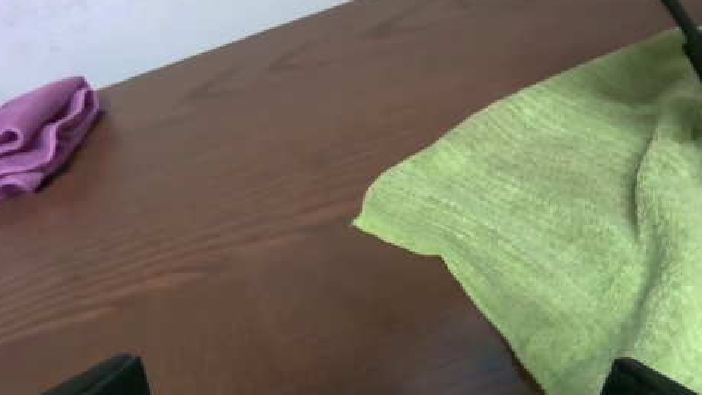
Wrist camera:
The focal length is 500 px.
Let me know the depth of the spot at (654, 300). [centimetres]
About 23.0 centimetres from the camera.
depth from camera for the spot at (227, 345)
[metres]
Looks like 0.279 metres.
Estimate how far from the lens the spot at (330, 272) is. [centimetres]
I'd estimate 29.9 centimetres.
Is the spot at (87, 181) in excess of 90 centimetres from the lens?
no
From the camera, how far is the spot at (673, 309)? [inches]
8.8 inches or so.
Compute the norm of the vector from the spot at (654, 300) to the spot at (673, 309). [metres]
Best guess: 0.009 metres.
